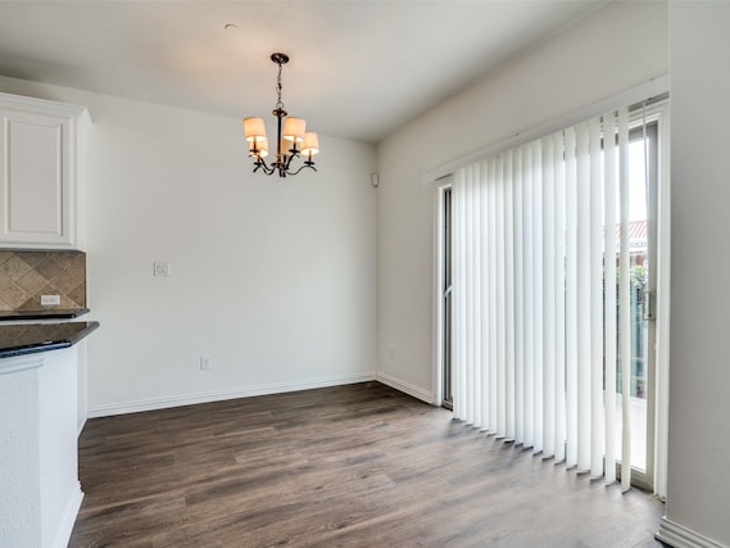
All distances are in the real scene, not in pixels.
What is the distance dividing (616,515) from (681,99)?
202 centimetres

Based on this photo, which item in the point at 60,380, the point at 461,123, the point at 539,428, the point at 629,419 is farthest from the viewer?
the point at 461,123

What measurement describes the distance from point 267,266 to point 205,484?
2.25 m

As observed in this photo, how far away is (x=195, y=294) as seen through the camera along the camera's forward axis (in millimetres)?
3782

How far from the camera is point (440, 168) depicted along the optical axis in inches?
139

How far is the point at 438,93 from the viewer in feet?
11.2

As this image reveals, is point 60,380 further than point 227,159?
No

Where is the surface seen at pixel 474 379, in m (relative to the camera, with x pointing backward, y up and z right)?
(-3.22, -0.86, 0.89)

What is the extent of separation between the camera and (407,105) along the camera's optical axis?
3.68 m

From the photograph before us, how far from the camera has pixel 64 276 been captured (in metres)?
3.26

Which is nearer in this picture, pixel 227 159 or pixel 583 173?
pixel 583 173

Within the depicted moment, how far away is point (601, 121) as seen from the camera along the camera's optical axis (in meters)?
2.29

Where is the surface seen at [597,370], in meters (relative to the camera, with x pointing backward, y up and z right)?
(-2.32, -0.57, 1.37)

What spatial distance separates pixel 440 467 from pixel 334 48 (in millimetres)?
2888

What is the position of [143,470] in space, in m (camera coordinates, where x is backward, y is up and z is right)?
(-2.47, -1.23, -1.39)

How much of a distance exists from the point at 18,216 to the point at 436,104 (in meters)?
3.48

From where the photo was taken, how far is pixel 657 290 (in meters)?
2.08

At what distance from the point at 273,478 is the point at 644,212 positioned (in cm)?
264

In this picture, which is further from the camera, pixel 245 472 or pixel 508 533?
pixel 245 472

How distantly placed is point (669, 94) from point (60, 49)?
12.4ft

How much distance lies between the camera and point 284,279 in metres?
4.21

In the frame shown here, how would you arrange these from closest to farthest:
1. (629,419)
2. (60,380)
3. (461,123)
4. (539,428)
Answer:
1. (60,380)
2. (629,419)
3. (539,428)
4. (461,123)

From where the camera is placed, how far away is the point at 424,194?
3923mm
